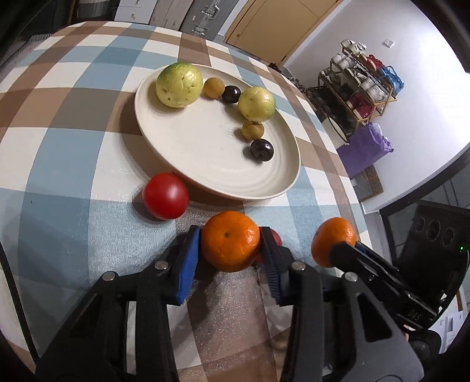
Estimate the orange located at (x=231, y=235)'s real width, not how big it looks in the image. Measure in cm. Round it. 4 cm
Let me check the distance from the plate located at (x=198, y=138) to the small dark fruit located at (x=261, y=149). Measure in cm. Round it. 7 cm
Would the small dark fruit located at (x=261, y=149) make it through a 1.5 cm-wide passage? no
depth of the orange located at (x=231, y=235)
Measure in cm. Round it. 11 cm
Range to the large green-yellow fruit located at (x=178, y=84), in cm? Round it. 14 cm
